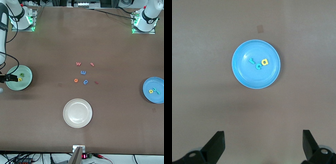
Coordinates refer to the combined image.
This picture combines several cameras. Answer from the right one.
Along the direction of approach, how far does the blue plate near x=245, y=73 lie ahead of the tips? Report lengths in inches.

Approximately 15.9 inches

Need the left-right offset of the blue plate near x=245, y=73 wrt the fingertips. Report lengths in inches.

4.3 inches left

